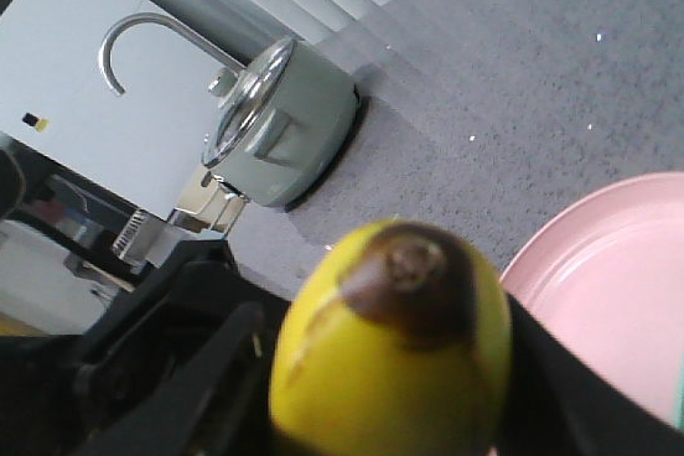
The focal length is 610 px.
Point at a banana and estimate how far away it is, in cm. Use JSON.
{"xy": [389, 377], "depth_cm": 7.5}
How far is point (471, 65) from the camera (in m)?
0.700
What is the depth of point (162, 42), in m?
1.721
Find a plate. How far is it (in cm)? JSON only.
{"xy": [618, 275], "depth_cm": 36.4}
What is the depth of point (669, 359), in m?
0.311
